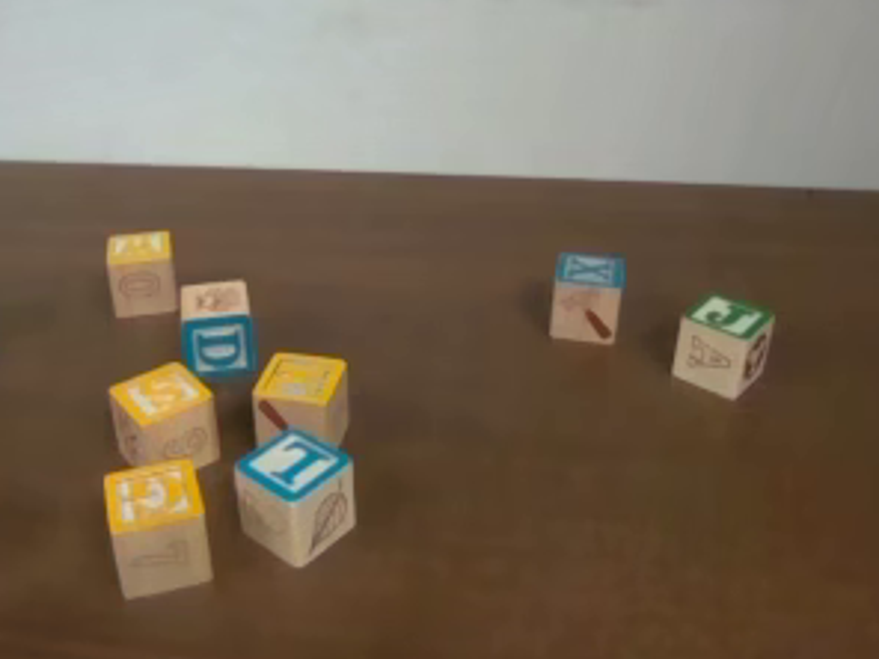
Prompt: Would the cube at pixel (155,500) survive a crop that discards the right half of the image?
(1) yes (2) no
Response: (1)

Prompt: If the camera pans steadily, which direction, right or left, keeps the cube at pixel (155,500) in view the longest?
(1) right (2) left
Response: (2)

